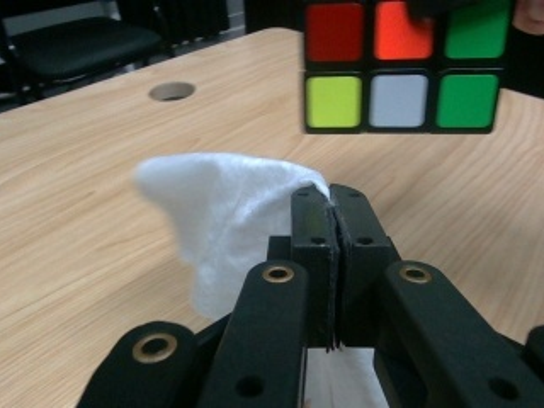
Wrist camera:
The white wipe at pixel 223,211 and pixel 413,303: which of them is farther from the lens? the white wipe at pixel 223,211
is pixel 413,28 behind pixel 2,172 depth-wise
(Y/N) N
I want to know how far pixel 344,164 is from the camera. roughly 29.2 centimetres
